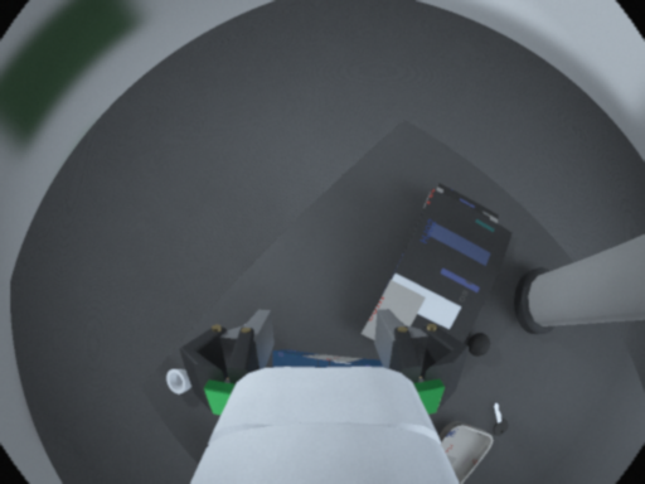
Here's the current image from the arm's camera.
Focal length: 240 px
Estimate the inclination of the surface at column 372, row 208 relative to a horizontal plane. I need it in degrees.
0 deg.

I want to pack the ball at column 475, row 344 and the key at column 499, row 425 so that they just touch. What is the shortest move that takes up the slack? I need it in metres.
0.08 m.

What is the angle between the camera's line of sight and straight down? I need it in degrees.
20 deg.

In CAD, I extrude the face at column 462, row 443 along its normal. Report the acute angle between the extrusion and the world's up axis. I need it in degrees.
0 deg.

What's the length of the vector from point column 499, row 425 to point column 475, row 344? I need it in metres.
0.14 m.

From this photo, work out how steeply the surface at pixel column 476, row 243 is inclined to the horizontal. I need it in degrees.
15 deg.

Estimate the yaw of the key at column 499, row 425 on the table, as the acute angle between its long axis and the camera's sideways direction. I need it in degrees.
71 deg.

